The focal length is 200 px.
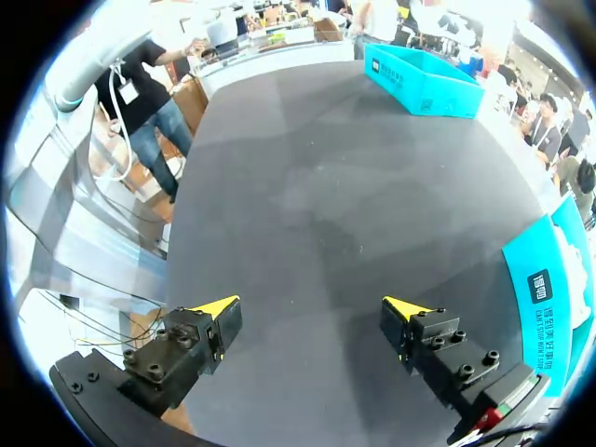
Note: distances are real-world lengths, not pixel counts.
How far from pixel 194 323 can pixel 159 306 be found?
0.821 m

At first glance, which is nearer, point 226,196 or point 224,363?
point 224,363

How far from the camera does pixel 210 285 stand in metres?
0.284

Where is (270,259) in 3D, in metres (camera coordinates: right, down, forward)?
(-0.063, 0.046, 0.294)

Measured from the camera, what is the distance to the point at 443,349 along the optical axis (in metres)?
0.051

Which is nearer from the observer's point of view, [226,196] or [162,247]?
[226,196]

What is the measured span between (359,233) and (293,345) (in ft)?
0.632

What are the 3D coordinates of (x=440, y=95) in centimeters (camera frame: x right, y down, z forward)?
(35.7, -37.1, 35.9)

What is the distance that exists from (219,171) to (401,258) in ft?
1.337

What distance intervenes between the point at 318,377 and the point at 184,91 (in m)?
2.175

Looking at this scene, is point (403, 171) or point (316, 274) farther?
point (403, 171)

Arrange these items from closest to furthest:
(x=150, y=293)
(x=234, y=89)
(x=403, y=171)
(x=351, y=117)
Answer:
(x=403, y=171) < (x=351, y=117) < (x=150, y=293) < (x=234, y=89)

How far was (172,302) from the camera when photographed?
27.4 cm

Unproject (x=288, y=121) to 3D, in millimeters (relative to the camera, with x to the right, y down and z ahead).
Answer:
(-60, -279, 451)

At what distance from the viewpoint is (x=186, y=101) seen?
1.314m

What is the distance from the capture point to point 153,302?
0.533 m

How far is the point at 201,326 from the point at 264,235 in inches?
9.97

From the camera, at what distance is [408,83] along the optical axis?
380 mm

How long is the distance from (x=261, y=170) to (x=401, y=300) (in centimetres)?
34.6

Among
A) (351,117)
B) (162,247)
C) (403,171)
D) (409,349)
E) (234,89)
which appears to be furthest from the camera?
(162,247)

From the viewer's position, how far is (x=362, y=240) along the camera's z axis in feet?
0.957

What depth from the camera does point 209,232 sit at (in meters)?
0.329

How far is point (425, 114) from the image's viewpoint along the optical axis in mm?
421
